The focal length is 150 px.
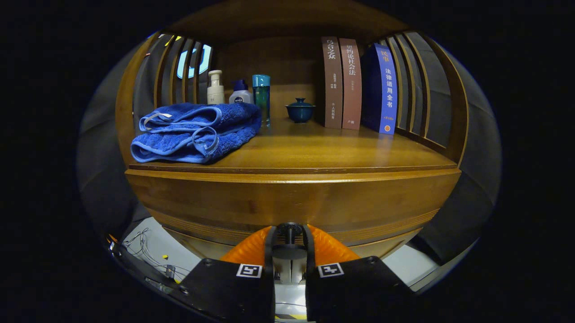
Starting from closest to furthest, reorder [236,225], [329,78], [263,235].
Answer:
[263,235] < [236,225] < [329,78]

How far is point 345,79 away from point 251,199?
31.1cm

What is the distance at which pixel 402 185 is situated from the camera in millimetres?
111

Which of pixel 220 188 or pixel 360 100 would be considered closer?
pixel 220 188

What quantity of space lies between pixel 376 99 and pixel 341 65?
117 mm

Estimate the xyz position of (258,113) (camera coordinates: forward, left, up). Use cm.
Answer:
(26.0, 6.1, 11.9)

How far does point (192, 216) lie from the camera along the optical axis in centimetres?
13.3

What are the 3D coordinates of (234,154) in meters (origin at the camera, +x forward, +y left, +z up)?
(0.161, 0.065, 0.018)

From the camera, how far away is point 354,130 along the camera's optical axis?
0.28 metres

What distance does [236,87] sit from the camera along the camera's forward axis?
30.4 cm

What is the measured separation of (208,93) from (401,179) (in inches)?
16.65

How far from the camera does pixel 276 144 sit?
0.624 feet

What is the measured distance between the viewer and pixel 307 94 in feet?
1.33

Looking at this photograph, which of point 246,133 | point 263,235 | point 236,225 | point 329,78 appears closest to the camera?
point 263,235

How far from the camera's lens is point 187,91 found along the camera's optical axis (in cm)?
26.2

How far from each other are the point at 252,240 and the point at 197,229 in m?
0.10

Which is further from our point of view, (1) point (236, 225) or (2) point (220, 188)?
(1) point (236, 225)

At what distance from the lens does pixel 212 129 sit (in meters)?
0.12

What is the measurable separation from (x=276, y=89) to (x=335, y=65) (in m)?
0.22

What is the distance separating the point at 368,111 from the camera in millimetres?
310

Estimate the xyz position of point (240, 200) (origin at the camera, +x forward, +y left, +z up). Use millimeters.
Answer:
(119, 44, -33)

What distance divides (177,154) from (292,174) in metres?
0.14
